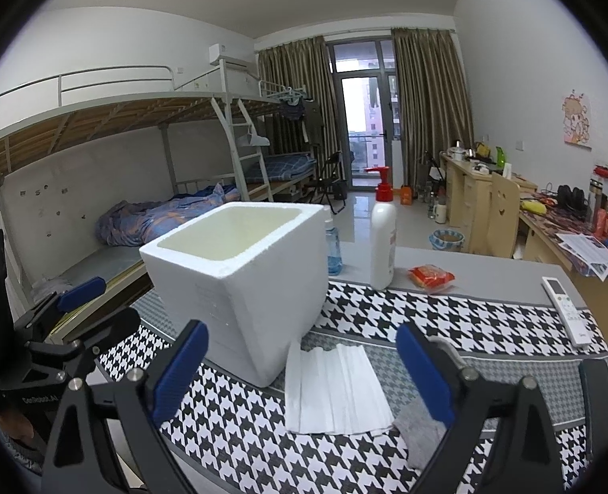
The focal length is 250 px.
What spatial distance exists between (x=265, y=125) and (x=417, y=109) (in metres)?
2.447

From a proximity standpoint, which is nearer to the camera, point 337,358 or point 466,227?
point 337,358

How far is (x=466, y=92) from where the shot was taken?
2333 mm

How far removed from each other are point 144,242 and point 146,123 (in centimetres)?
131.1

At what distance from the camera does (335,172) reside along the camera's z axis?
3235mm

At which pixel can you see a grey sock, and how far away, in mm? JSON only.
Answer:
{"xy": [421, 434], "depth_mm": 158}

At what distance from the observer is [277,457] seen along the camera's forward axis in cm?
16.3

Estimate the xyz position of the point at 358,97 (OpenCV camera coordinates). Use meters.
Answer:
(0.841, -2.319, 3.216)

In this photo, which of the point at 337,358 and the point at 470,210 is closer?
the point at 337,358

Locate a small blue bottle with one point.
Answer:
(333, 246)

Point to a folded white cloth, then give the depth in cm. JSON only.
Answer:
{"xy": [333, 390], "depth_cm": 22.6}

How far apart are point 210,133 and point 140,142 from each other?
42.29 inches

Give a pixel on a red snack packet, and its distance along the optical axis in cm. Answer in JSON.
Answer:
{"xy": [430, 277], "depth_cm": 35.7}

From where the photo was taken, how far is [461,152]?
2045 millimetres

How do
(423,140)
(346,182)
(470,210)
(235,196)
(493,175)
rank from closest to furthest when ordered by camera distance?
(493,175), (470,210), (235,196), (423,140), (346,182)

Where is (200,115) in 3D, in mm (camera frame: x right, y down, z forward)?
(-1144, -1481, 2276)

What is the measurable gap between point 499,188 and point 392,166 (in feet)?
9.184

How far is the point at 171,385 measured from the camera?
0.065 meters

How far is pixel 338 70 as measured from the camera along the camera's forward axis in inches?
122.03

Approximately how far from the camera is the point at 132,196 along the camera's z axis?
1.897 meters

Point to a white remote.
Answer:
(568, 309)

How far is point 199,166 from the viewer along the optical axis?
8.775ft

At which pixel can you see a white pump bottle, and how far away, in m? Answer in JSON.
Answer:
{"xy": [383, 242], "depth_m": 0.346}
